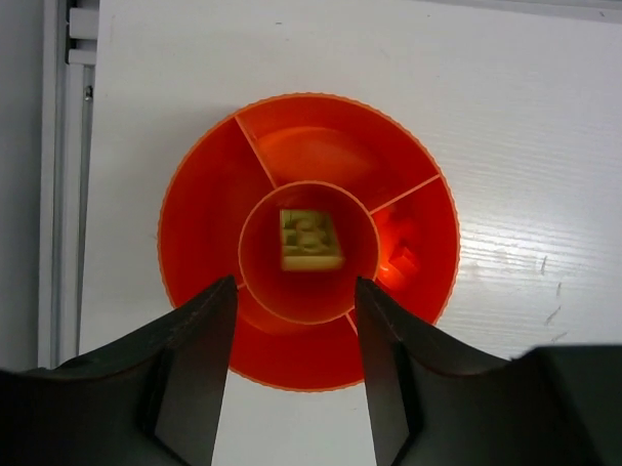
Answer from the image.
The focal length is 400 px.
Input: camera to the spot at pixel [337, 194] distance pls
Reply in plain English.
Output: Somewhere near 17.5 centimeters.
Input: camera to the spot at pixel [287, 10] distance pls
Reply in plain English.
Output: Somewhere near 27.8 centimeters.
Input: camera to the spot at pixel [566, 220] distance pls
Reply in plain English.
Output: Somewhere near 28.9 centimeters.
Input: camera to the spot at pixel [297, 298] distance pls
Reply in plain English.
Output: Somewhere near 19.2 centimeters.
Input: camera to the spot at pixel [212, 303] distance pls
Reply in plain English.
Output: Somewhere near 11.4 centimeters.
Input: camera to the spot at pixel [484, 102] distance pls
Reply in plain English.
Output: Somewhere near 28.3 centimeters.
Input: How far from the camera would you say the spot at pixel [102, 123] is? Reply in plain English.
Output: 28.3 centimeters.
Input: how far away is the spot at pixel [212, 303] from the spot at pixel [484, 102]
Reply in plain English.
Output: The distance is about 25.3 centimeters.
